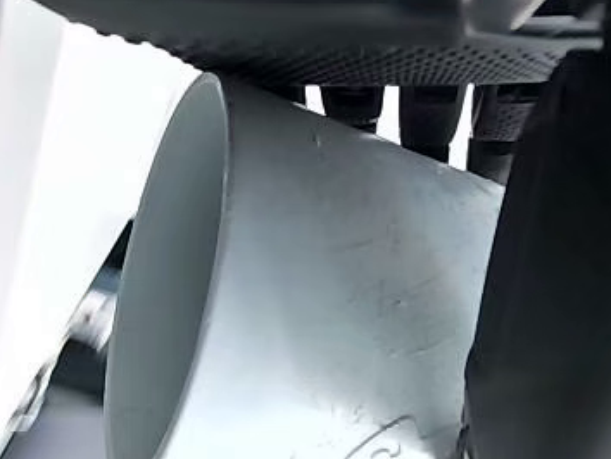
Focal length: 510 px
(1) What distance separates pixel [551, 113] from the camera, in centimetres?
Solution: 5.4 cm.
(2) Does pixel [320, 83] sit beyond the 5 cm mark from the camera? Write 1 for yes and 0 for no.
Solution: 1
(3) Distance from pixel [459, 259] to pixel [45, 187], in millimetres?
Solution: 445 mm.
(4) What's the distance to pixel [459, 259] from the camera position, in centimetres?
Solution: 9.8 cm.
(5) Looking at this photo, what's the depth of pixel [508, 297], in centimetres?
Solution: 6.4 cm.
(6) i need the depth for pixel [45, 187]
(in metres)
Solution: 0.466 m.
